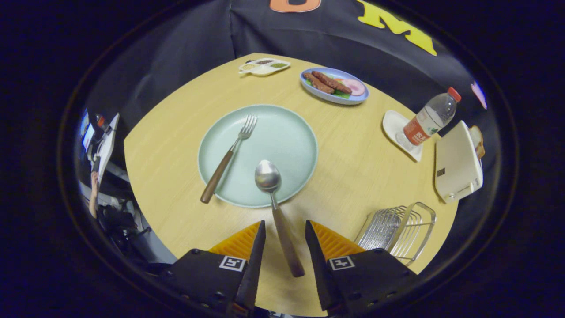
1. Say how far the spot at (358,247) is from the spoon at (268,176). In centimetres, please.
Roughly 15.7 centimetres.
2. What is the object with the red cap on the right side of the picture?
It is a clear plastic bottle with a red label.
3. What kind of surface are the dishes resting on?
They are on a table with a light wood-coloured top.
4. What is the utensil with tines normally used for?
Picking up and eating food
